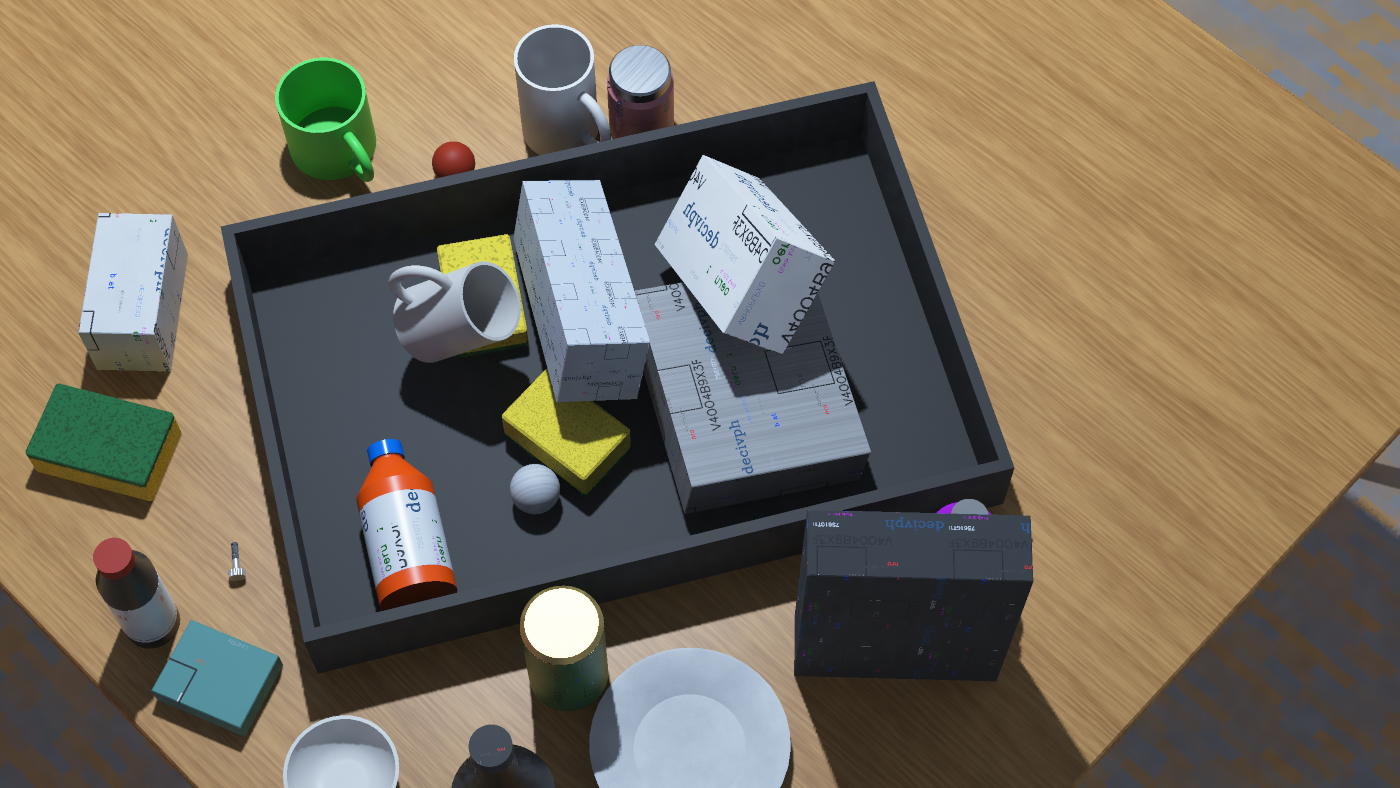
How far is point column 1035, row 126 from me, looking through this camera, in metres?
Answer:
It's roughly 2.12 meters from the lens.
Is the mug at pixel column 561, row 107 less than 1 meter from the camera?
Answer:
No
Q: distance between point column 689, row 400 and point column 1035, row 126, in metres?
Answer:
Estimated: 0.46 meters.
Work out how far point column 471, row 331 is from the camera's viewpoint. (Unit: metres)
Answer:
The depth is 1.88 meters.
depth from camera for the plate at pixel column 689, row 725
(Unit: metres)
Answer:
It's about 1.85 meters away.
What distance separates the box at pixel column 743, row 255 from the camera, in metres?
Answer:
It's about 1.88 meters away.
